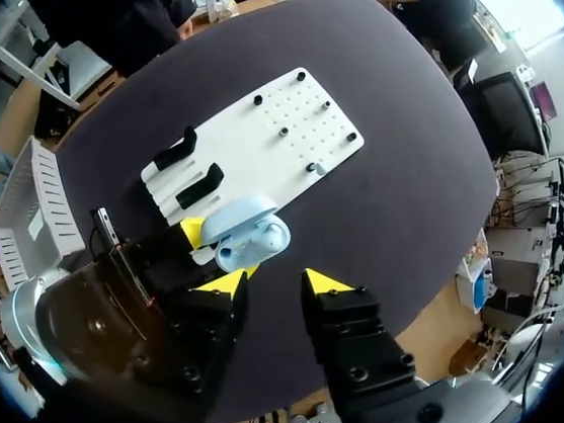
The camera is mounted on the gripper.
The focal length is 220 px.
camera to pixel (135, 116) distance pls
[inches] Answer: 10.1 in.
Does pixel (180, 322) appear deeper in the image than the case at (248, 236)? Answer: No.
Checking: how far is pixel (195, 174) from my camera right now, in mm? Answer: 264 mm.
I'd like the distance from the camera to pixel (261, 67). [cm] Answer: 28.1 cm.
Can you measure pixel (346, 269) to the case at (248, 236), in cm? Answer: 21.7 cm.
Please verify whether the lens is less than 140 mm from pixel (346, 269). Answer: No.
